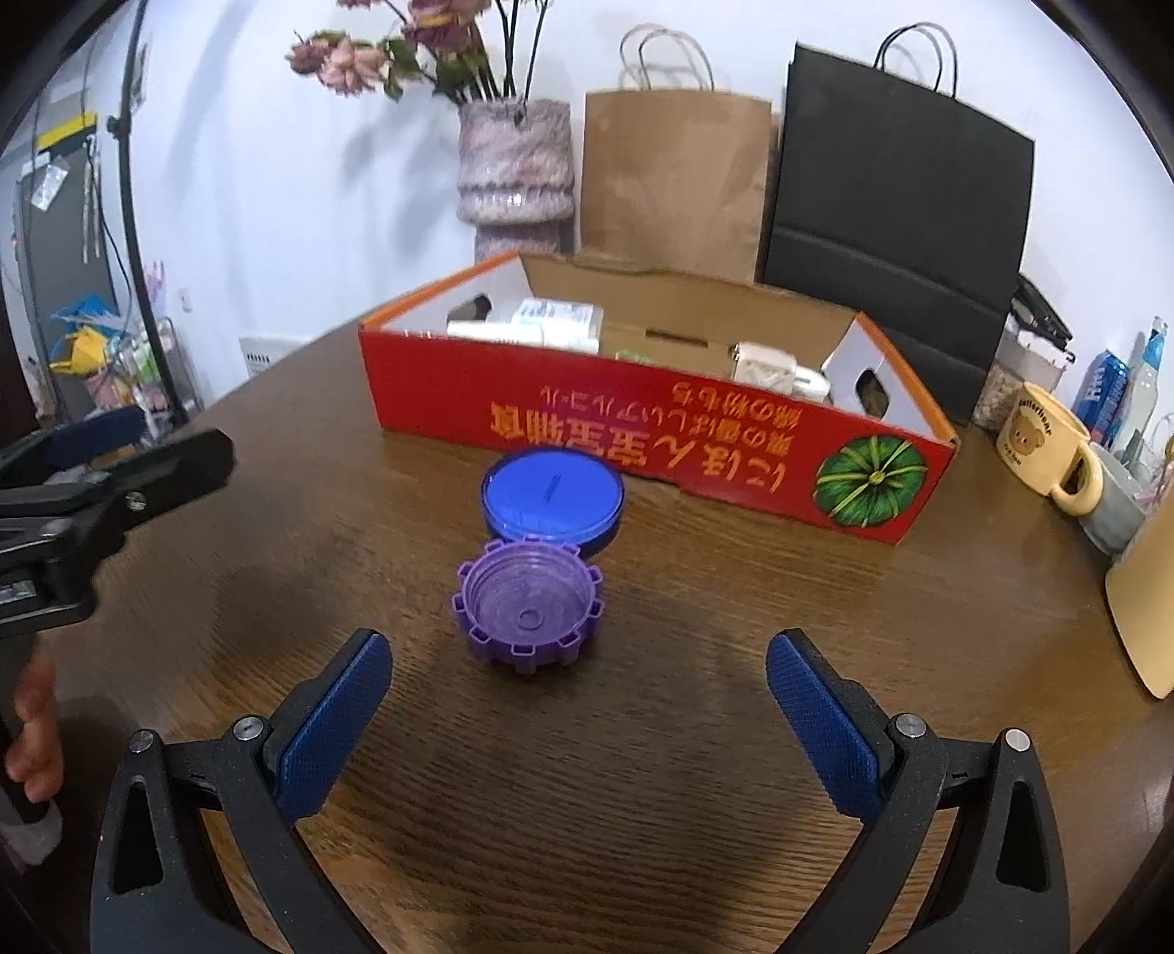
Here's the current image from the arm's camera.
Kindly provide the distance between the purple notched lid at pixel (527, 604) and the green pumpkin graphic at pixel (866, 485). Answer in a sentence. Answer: The Euclidean distance from the purple notched lid at pixel (527, 604) to the green pumpkin graphic at pixel (866, 485) measures 167 millimetres.
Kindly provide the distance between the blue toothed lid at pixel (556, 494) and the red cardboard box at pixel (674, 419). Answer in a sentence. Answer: The Euclidean distance from the blue toothed lid at pixel (556, 494) to the red cardboard box at pixel (674, 419) measures 64 millimetres.
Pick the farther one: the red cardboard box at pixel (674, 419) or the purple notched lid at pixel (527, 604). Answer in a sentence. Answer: When the red cardboard box at pixel (674, 419) and the purple notched lid at pixel (527, 604) are compared by camera distance, the farther is the red cardboard box.
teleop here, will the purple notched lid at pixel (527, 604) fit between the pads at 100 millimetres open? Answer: Yep.
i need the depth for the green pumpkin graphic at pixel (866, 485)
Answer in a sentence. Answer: Seen from the camera, the green pumpkin graphic at pixel (866, 485) lies at a depth of 188 millimetres.
